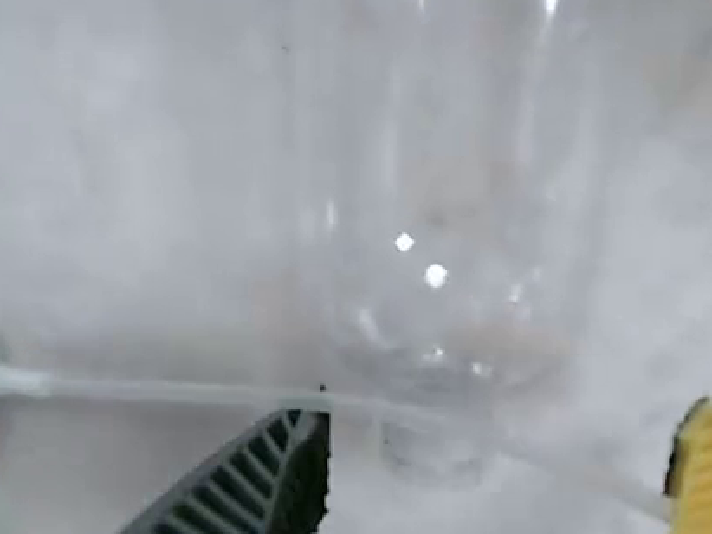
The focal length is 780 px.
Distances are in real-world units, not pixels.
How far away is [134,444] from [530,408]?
0.078 metres

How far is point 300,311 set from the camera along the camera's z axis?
14.3 centimetres

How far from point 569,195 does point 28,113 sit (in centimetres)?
9.2

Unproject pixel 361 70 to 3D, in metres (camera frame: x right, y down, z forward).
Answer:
(0.001, -0.032, 0.128)

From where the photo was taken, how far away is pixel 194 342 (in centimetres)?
14.6

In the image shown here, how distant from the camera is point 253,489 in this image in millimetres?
108

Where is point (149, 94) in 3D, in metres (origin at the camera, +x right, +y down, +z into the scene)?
(-0.034, -0.028, 0.132)

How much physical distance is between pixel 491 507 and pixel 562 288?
0.157ft

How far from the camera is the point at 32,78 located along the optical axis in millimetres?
132

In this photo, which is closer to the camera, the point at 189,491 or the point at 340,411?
the point at 189,491

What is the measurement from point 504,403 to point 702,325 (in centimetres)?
3.9

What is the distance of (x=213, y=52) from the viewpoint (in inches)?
5.07

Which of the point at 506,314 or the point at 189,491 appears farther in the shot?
the point at 506,314

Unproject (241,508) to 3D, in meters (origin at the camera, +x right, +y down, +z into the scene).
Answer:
(-0.015, 0.033, 0.105)

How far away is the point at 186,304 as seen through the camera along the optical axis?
144 mm

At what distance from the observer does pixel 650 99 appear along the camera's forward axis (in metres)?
0.128

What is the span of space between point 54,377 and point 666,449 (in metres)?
0.118

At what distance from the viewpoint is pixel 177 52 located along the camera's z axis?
129 millimetres

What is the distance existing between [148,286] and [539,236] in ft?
0.232

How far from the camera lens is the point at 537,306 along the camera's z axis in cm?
14.1
